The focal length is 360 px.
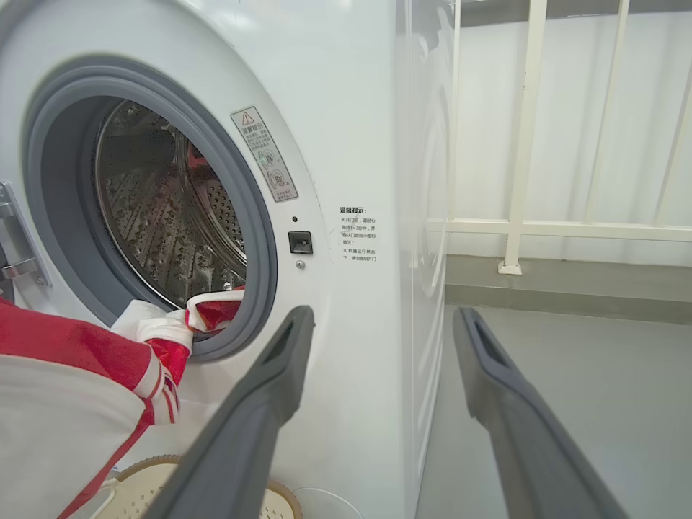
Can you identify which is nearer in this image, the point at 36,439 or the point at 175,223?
the point at 36,439

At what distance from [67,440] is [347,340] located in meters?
0.226

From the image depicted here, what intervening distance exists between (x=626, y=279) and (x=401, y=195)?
1.151 meters

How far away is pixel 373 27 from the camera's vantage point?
23.9 centimetres

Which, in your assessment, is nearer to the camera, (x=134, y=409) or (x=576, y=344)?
(x=134, y=409)

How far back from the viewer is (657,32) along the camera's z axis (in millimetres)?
880

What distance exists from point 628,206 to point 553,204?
0.702 feet

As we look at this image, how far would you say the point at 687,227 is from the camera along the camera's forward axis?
3.171 feet

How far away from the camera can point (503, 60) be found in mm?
1033

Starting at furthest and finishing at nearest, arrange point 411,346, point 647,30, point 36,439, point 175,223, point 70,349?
point 647,30 → point 175,223 → point 411,346 → point 70,349 → point 36,439

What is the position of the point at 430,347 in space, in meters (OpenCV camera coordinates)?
(0.134, 0.141, 0.547)

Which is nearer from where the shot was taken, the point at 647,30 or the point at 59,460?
the point at 59,460

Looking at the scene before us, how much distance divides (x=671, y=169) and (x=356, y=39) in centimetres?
115.5

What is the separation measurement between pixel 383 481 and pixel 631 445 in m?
0.531

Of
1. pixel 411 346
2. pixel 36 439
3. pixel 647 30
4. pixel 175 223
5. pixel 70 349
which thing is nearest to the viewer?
pixel 36 439

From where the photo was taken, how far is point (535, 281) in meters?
1.109

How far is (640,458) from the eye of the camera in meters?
0.558

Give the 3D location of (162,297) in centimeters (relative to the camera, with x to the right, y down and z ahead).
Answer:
(-28.1, 5.9, 55.6)

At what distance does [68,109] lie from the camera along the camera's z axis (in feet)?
1.251

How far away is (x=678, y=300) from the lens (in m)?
0.905

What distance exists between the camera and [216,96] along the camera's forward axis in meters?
0.314

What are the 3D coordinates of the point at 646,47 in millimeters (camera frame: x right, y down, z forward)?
(800, -570, 897)

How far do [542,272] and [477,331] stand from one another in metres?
1.250
